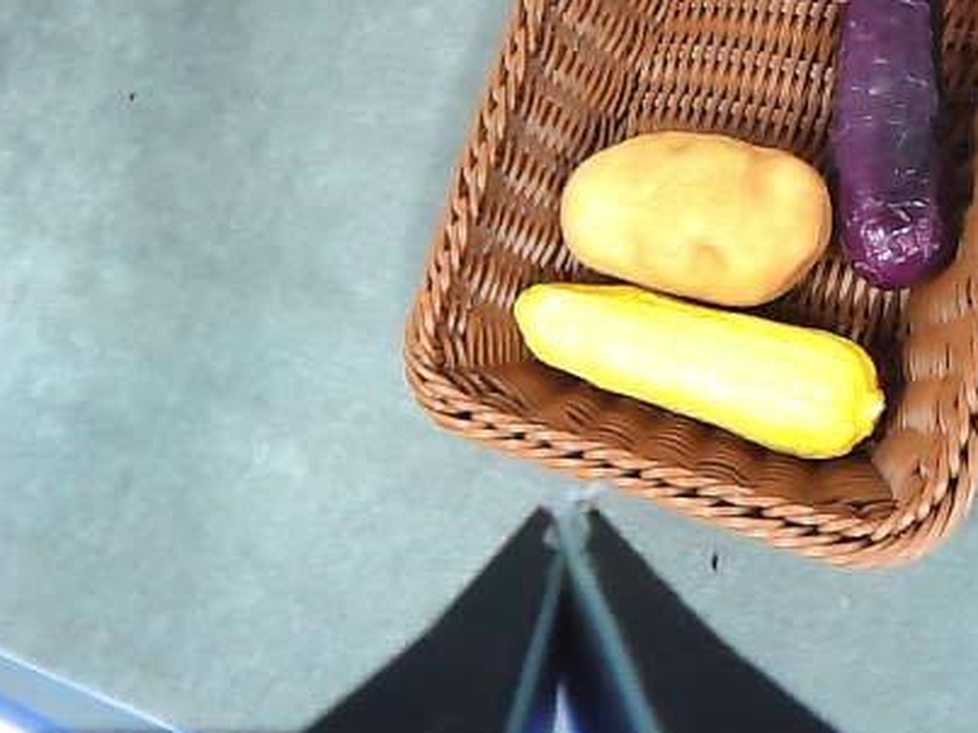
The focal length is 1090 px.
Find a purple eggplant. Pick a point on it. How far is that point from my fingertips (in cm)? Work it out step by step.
Where the fingertips would meet: pixel (578, 530), depth ~ 13.4 cm
Purple eggplant: pixel (886, 151), depth ~ 35.7 cm
Forward = object depth - fingertip depth = 35.7 - 13.4 = 22.3 cm
Right of the fingertips ~ 10.0 cm
Down from the fingertips ~ -8.0 cm
Straight-line distance = sqrt(forward**2 + right**2 + down**2) = sqrt(22.3**2 + 10.0**2 + (-8.0)**2) = 25.7 cm
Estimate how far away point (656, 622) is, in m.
0.099
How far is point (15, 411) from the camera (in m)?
0.492
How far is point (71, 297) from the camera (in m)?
0.495
